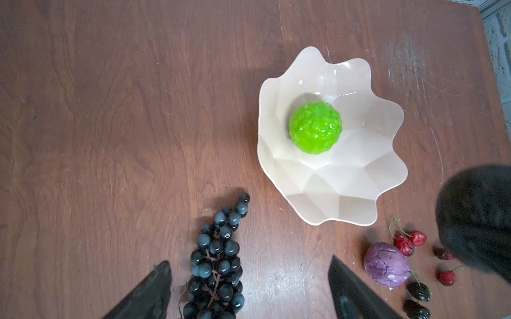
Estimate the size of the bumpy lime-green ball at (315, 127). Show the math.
True size ≈ 7.5 cm
Opposite edges: (297, 109), (333, 145)
Size in pixels = √((333 − 297)² + (145 − 109)²) = 51 px
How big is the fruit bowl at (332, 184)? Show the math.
True size ≈ 22.4 cm
Opposite edges: (282, 75), (379, 195)
Size in pixels = √((379 − 282)² + (195 − 75)²) = 154 px
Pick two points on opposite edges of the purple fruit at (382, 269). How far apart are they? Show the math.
True size ≈ 5.9 cm
Opposite edges: (372, 279), (400, 252)
Size in pixels = √((400 − 372)² + (279 − 252)²) = 39 px
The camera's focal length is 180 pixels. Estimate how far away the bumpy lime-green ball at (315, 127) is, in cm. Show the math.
Depth = focal length × true size ÷ size in pixels = 180 × 7.5 ÷ 51 = 26.5 cm
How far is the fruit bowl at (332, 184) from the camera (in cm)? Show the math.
Depth = focal length × true size ÷ size in pixels = 180 × 22.4 ÷ 154 = 26.2 cm
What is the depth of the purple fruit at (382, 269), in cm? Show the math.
Depth = focal length × true size ÷ size in pixels = 180 × 5.9 ÷ 39 = 27.2 cm
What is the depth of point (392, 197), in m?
0.352
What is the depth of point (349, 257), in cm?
31.6
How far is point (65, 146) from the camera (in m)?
0.246
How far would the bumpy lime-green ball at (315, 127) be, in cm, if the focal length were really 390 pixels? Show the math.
Depth = focal length × true size ÷ size in pixels = 390 × 7.5 ÷ 51 = 57.4 cm
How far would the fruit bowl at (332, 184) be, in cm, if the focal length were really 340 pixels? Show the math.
Depth = focal length × true size ÷ size in pixels = 340 × 22.4 ÷ 154 = 49.5 cm
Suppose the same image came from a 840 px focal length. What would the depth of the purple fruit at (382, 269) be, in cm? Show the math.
Depth = focal length × true size ÷ size in pixels = 840 × 5.9 ÷ 39 = 127.1 cm
